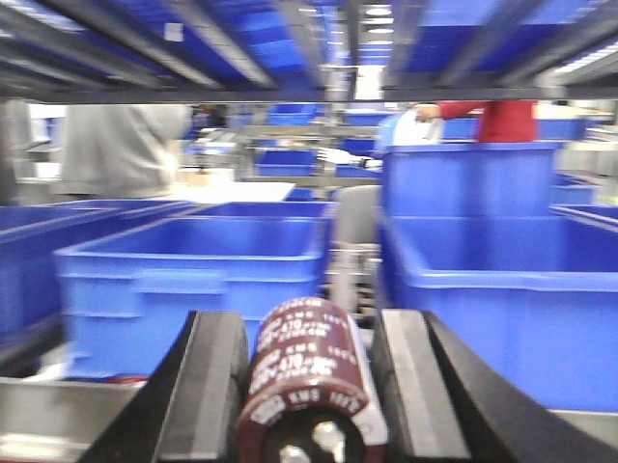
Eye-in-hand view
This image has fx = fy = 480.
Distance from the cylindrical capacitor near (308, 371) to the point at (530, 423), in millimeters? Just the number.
40
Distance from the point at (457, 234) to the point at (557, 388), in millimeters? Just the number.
395
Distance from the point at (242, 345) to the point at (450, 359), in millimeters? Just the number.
46
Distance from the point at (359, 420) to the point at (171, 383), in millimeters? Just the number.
36
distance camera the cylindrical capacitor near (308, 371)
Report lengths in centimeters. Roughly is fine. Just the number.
9
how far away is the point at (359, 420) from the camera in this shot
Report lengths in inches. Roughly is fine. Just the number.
4
